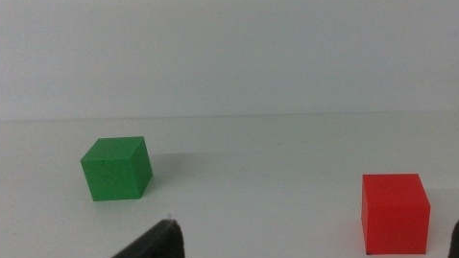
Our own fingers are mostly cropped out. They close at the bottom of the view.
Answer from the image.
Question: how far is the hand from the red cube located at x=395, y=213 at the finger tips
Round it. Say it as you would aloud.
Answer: ten inches

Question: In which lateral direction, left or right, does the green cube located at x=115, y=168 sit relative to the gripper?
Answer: left

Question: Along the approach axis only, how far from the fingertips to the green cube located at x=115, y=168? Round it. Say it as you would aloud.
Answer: twelve inches

